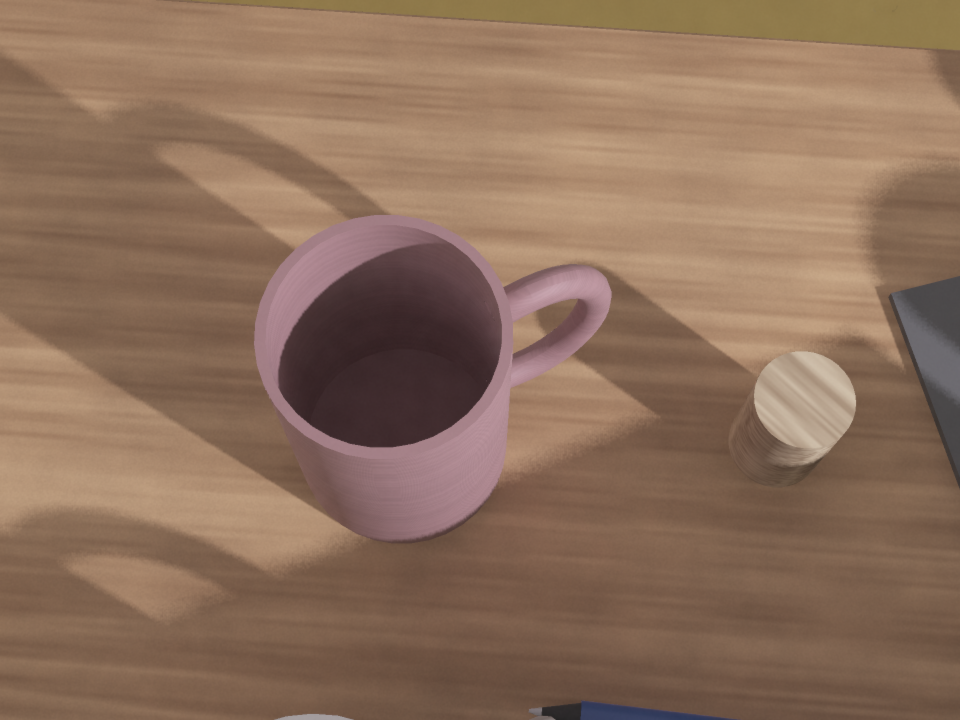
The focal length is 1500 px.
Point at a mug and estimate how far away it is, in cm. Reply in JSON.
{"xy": [406, 368], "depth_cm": 50.0}
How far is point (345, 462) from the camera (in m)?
0.39
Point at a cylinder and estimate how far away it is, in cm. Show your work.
Pixel: (791, 418)
Edge pixels: (750, 392), (831, 446)
Apparent size = sqrt((831 - 750)**2 + (446 - 392)**2) = 97 px
True size ~ 2.9 cm
Distance from the camera = focal length * true size / apparent size = 1500 * 2.9 / 97 = 44.8 cm
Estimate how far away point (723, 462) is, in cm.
49.4
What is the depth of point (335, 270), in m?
0.42
